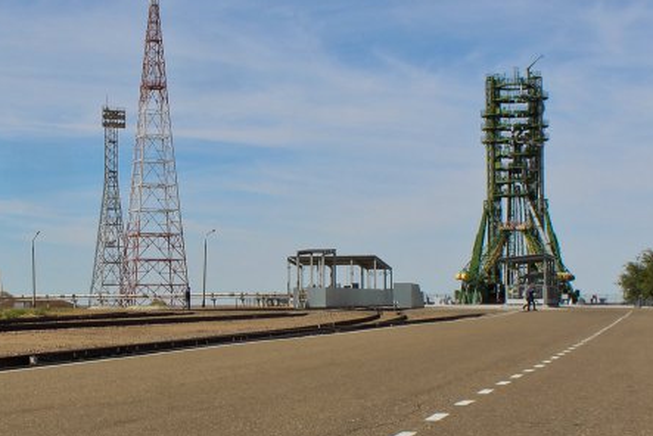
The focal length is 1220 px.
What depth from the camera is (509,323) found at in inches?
2279

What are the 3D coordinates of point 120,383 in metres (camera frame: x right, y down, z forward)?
(-3.17, 2.56, 18.55)

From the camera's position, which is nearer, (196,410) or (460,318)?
(196,410)

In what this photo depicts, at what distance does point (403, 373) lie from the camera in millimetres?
21402

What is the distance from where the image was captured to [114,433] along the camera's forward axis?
11691mm

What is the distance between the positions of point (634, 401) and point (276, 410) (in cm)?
488

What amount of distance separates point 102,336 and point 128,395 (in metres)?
21.4

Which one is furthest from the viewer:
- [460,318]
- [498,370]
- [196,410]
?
[460,318]

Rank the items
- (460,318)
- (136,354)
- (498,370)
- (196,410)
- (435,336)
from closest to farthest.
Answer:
(196,410)
(498,370)
(136,354)
(435,336)
(460,318)

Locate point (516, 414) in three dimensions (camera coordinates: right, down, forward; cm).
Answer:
(214, 225, 1423)

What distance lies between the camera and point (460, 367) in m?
23.2

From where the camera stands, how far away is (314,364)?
23836 mm

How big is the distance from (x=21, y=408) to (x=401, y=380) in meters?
7.23

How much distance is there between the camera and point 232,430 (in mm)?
12129

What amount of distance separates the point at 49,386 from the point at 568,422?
7.97 meters

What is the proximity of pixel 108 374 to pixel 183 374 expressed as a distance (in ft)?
4.29

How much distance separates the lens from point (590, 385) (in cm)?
1898

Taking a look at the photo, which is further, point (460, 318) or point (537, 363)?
point (460, 318)

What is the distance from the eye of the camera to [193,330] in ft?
146

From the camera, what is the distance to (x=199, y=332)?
42563mm

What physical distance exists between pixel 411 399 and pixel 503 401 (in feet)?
3.76

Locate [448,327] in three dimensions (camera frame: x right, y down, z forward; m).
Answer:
(4.97, 4.54, 51.18)
